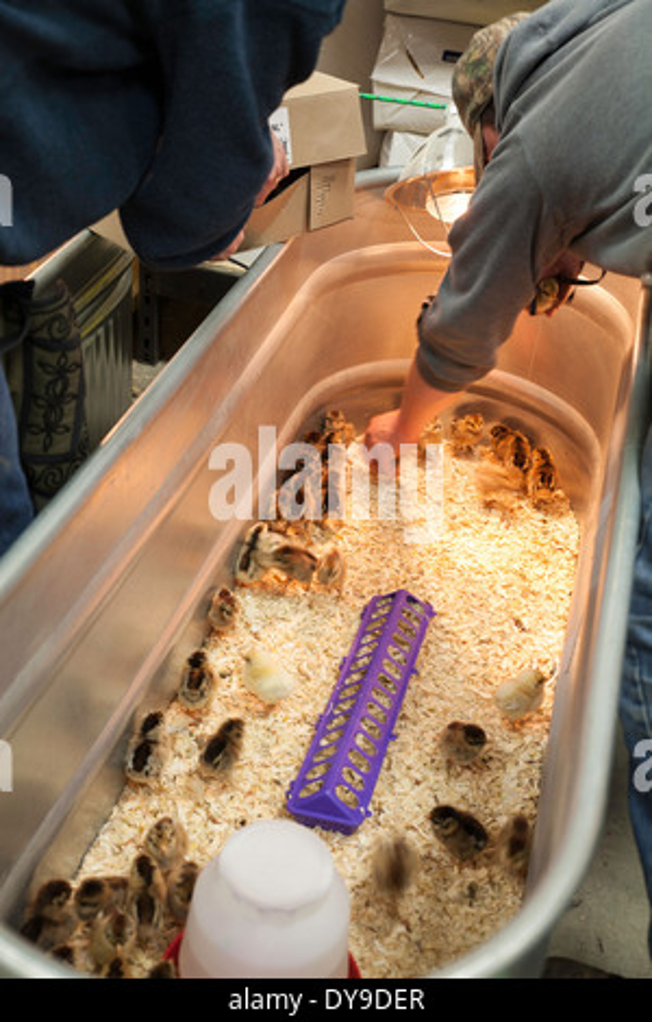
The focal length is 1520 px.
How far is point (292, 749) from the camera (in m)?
1.947
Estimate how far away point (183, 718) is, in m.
1.971
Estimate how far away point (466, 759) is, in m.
1.950
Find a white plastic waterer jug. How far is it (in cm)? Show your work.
Position in the image: (268, 910)
Opposite edges: (179, 968), (333, 864)
Apparent size = √((333 − 179)² + (968 − 864)²) = 186 px
Actual size ≈ 17.0 cm
Depth = focal length × actual size ÷ apparent size = 1520 × 17.0 ÷ 186 = 138.9 cm
